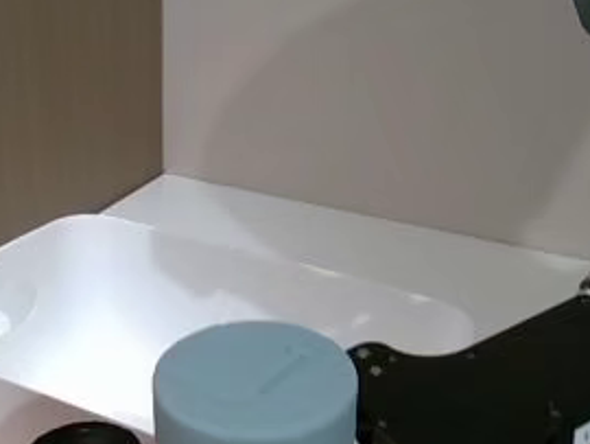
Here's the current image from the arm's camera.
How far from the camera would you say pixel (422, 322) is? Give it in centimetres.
around 53.9 centimetres
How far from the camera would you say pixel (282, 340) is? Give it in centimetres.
around 22.6 centimetres
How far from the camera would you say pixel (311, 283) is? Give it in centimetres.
around 55.5 centimetres
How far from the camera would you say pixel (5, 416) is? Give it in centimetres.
around 42.7 centimetres
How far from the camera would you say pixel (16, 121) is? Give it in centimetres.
around 74.3 centimetres
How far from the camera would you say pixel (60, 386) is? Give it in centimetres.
around 59.7 centimetres
